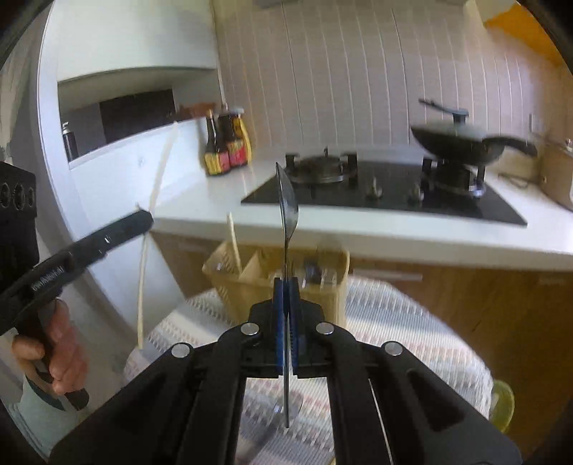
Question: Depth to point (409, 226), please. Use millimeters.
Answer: 350

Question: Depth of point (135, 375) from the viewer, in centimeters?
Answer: 26.9

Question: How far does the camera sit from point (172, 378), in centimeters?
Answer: 4.9

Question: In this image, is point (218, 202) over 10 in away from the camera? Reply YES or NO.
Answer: YES.

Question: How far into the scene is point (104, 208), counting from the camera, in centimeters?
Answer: 47.1

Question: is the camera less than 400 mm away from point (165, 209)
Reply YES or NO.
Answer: NO.

